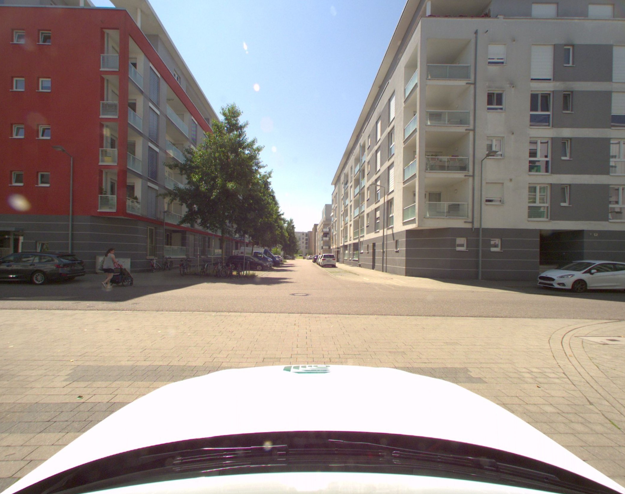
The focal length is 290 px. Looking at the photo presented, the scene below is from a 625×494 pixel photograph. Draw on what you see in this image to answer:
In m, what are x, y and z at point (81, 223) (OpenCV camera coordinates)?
(-14.05, -1.43, 17.09)

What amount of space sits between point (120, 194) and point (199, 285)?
28.0 ft

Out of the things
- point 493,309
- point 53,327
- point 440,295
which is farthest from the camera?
point 440,295

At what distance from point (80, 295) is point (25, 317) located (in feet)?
10.9

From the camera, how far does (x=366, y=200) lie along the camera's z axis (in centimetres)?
3246

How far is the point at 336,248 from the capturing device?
58441 mm

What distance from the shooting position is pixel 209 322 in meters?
6.12

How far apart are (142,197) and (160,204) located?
2.46m

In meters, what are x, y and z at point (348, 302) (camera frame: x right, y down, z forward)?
(1.10, 1.68, 8.85)

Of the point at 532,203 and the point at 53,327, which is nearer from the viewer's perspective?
the point at 53,327

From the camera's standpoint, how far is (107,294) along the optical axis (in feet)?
31.9

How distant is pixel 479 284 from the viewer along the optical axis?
50.6 ft

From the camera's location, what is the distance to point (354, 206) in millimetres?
40276

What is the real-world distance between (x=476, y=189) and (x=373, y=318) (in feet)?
49.3

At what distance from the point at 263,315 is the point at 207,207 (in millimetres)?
14684

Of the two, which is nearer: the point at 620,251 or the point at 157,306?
the point at 157,306

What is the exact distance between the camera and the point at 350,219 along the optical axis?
43362 mm

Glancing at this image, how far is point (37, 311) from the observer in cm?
686

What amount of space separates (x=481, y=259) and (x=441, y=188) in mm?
5837

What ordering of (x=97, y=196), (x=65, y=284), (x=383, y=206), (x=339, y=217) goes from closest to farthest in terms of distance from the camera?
1. (x=65, y=284)
2. (x=97, y=196)
3. (x=383, y=206)
4. (x=339, y=217)

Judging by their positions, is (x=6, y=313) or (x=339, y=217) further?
(x=339, y=217)

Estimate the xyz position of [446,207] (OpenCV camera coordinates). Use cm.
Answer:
(942, -271, 2077)

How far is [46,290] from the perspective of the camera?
10.3m
